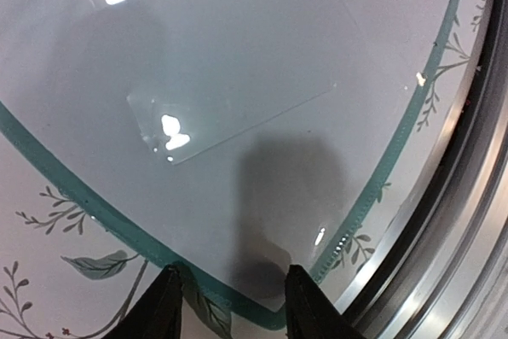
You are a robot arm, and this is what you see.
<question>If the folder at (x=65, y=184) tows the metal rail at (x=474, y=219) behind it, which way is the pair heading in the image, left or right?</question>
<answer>left</answer>
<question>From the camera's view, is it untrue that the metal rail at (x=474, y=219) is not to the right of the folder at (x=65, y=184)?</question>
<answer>yes</answer>
